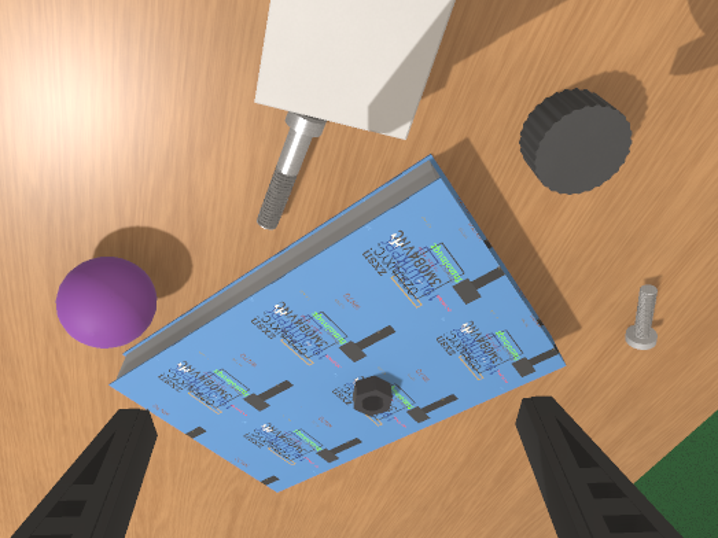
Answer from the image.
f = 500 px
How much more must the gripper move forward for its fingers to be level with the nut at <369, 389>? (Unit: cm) 10.3cm.
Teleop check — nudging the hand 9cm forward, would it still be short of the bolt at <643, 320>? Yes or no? yes
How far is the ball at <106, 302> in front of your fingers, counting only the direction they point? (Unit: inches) Estimated 3.8in.
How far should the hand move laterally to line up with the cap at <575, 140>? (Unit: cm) 9.5cm to the right or so.
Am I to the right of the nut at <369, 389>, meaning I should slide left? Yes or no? no
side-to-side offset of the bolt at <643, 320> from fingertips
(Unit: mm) Just about 165mm to the right.
